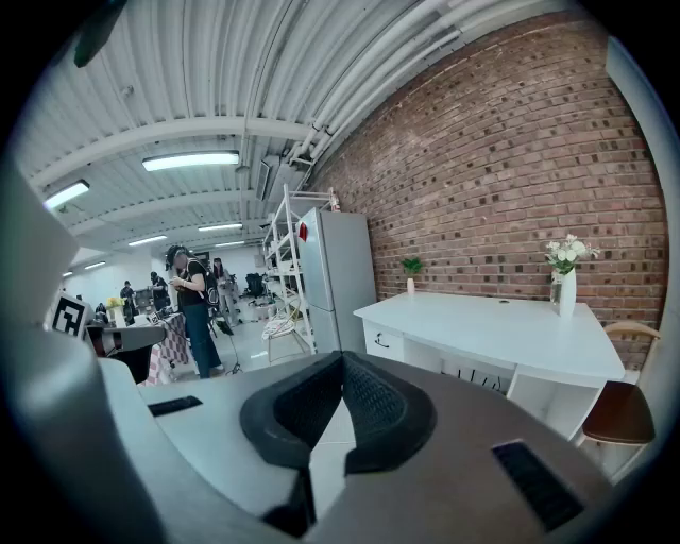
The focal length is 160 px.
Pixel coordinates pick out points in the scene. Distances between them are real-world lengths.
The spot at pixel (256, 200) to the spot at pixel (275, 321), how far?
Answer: ~306.0 cm
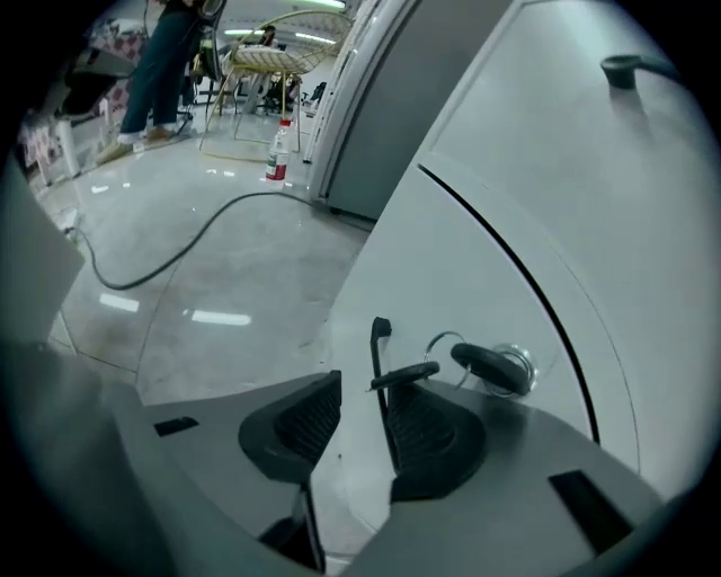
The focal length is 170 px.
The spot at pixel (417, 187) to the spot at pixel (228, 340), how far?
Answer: ~30.4 cm
